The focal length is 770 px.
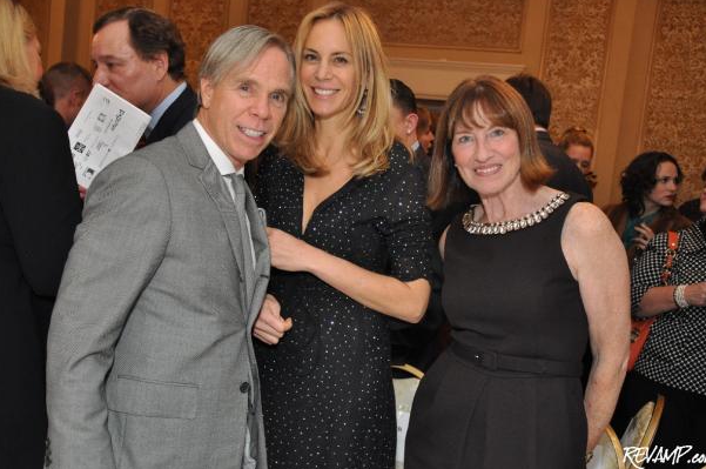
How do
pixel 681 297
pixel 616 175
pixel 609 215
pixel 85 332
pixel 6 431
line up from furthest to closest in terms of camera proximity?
1. pixel 616 175
2. pixel 609 215
3. pixel 681 297
4. pixel 6 431
5. pixel 85 332

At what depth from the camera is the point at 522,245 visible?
202 centimetres

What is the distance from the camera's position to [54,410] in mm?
1370

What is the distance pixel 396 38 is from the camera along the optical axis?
299 inches

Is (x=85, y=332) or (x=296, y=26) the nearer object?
(x=85, y=332)

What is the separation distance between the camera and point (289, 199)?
2038 millimetres

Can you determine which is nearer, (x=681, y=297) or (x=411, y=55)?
(x=681, y=297)

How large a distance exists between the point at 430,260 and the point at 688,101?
5.77 metres

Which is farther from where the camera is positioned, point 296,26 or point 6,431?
point 296,26

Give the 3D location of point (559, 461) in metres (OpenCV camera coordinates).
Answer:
(0.52, 0.57, 1.94)

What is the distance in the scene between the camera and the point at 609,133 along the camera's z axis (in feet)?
23.0

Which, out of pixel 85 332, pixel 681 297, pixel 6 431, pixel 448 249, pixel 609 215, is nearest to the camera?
pixel 85 332

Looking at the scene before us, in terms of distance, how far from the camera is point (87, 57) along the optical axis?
834cm

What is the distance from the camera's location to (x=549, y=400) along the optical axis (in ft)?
6.36

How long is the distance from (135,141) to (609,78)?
18.1 ft

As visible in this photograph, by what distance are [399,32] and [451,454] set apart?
6112mm

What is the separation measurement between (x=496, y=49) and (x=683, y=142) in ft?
6.19

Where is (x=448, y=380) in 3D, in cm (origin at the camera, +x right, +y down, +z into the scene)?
(26, 39, 208)

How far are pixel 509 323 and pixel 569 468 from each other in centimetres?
39

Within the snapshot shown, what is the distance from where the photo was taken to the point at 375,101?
2.04 m

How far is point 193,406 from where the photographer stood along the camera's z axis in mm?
1469

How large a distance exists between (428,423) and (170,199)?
104 centimetres

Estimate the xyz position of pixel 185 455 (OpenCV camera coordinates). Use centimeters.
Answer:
(-32, 42, 147)
